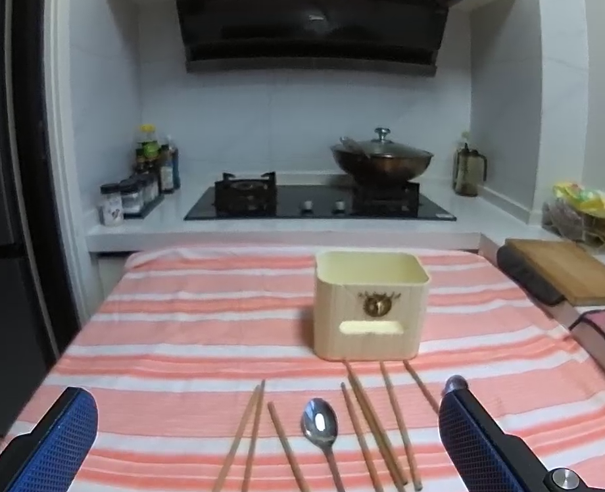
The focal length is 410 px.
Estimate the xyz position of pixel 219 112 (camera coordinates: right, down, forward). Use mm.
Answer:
(-298, -494, 1418)

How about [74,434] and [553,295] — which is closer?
[74,434]

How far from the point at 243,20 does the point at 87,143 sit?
62.7cm

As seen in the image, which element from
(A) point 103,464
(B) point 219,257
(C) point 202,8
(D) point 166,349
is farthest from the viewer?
(C) point 202,8

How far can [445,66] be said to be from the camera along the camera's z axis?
55.08 inches

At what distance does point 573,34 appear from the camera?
2.953 feet

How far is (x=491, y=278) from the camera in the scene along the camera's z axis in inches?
32.78

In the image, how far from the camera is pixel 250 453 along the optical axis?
396mm

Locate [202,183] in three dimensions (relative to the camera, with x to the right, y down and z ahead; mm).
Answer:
(-373, -237, 1482)

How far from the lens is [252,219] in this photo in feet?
3.449

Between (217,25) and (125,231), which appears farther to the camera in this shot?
(217,25)

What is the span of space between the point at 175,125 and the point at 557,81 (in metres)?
1.305

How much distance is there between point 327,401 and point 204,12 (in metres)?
1.183

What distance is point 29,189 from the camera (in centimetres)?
82.0

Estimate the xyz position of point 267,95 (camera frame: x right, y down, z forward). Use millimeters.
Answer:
(-120, -553, 1409)

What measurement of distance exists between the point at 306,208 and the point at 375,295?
61.9 centimetres

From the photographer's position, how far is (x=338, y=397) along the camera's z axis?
495 mm

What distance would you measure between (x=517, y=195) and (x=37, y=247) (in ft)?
4.590

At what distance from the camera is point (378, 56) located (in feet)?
4.232

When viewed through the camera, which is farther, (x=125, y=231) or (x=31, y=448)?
(x=125, y=231)

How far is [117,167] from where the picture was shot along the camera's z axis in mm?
1148

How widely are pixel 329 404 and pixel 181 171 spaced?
3.974ft

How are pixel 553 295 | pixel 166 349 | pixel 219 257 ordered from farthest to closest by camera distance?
pixel 219 257 → pixel 553 295 → pixel 166 349
